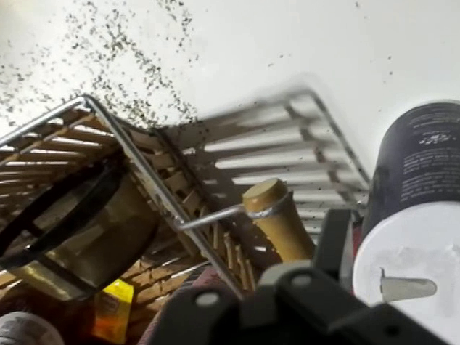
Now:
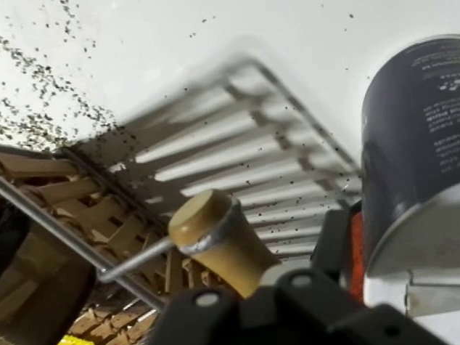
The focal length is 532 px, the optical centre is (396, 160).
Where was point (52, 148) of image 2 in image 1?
[145, 127]
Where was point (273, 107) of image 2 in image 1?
[318, 128]
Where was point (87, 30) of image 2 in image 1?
[195, 47]
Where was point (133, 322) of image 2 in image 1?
[167, 278]
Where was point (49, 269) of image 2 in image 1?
[120, 219]
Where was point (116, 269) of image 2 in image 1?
[192, 222]
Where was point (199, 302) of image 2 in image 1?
on the gripper
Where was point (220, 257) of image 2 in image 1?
[273, 224]
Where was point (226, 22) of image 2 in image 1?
[297, 60]
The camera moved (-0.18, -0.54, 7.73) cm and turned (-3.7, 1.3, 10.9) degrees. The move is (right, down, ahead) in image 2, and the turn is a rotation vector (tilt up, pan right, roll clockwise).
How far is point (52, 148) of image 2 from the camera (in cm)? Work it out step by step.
In image 1: (145, 127)
Lens distortion: small
Corrected for the turn = (145, 127) rotated by (3.7, -1.3, -10.9) degrees = (124, 142)
Shift in x = 124 − 52 = 72 px
Pixels from centre = 124 − 396 = -272 px
Depth = (focal length × move right − pixels from centre × move ahead) ÷ shift = (532 × (-0.18) − (-272) × 7.73) ÷ 72 = (-95.76 − (-2102.56)) ÷ 72 = 2006.8 ÷ 72 = 27.9 cm
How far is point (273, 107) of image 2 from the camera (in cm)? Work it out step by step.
In image 1: (318, 128)
Lens distortion: small
Corrected for the turn = (318, 128) rotated by (3.7, -1.3, -10.9) degrees = (297, 110)
Shift in x = 297 − 273 = 24 px
Pixels from centre = 297 − 396 = -99 px
Depth = (focal length × move right − pixels from centre × move ahead) ÷ shift = (532 × (-0.18) − (-99) × 7.73) ÷ 24 = (-95.76 − (-765.27)) ÷ 24 = 669.51 ÷ 24 = 27.9 cm
